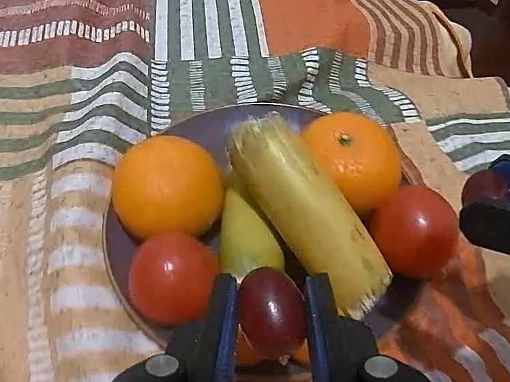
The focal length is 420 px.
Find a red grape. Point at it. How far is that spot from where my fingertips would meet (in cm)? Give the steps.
Where the fingertips would meet: at (274, 289), depth ≈ 13.1 cm
Red grape: at (272, 308), depth ≈ 11.8 cm
Ahead = object depth − fingertip depth = 11.8 − 13.1 = -1.3 cm
Right of the fingertips ≈ -0.1 cm
Down from the fingertips ≈ 0.2 cm
Total distance = √(ahead² + right² + down²) = √((-1.3)² + (-0.1)² + 0.2²) = 1.3 cm
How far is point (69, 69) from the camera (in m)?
0.30
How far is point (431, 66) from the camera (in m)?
0.46
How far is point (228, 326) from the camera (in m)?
0.10
